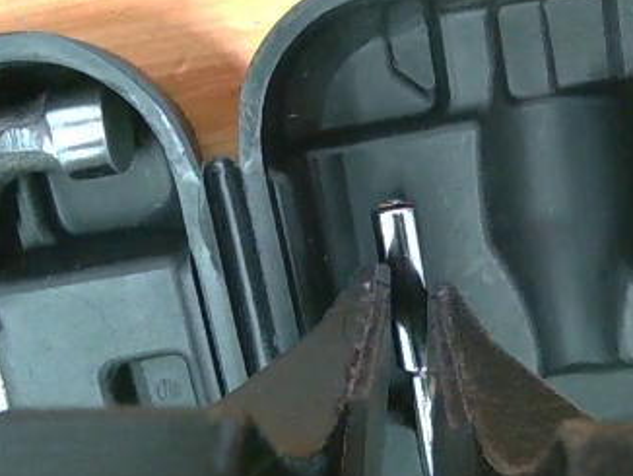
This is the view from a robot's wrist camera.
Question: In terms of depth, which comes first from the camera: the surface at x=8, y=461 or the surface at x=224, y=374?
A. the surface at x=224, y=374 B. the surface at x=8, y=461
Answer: B

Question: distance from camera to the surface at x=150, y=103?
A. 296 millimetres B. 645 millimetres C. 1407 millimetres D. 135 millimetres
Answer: D

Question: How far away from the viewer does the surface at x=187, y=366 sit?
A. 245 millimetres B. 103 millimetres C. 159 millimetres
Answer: C

